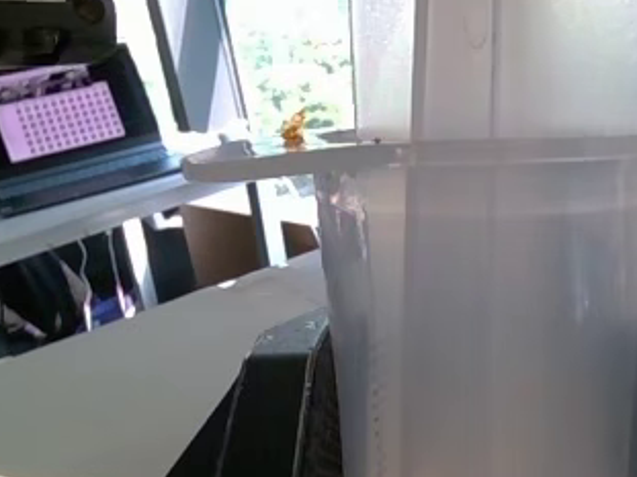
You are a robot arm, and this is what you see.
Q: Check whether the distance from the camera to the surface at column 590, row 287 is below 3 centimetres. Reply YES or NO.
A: NO.
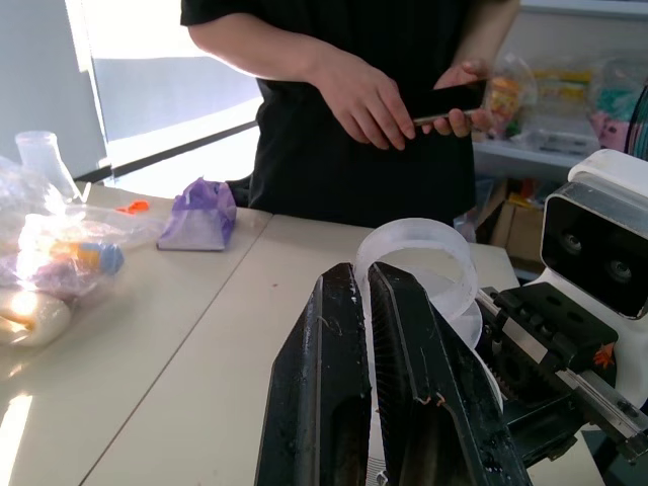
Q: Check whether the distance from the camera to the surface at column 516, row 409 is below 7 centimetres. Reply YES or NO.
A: NO.
